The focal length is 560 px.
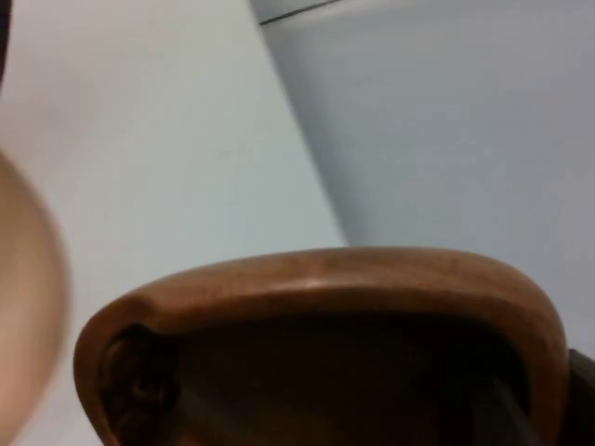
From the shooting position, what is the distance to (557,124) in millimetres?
474

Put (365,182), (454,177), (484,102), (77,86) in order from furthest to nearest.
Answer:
(365,182), (454,177), (484,102), (77,86)

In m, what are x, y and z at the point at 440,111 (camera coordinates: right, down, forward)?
(0.128, -0.114, 0.505)

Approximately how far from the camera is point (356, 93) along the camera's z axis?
21.36 inches

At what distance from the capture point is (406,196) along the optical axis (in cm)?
58.0

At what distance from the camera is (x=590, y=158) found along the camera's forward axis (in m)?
0.47

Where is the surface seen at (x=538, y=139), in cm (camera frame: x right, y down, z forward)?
(20.5, -8.4, 48.4)

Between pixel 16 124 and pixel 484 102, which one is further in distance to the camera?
pixel 484 102

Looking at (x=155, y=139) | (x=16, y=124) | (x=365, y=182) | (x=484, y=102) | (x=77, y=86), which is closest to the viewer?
(x=16, y=124)

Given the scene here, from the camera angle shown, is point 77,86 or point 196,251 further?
point 196,251

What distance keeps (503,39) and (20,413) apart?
43.6 centimetres

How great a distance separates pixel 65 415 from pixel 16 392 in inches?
1.49

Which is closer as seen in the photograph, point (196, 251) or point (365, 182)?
point (196, 251)

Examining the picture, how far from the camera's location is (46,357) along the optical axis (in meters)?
0.36

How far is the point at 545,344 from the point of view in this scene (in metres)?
0.11

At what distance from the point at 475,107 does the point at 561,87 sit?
6.7cm

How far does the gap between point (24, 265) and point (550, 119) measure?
16.26 inches

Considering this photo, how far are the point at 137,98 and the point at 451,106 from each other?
265mm

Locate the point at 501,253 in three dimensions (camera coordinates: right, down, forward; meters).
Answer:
(0.199, 0.014, 0.553)

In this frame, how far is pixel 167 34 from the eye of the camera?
43.7 centimetres

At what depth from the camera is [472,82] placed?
18.75 inches

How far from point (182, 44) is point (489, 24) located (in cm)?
24.1

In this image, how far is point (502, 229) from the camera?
21.19 inches
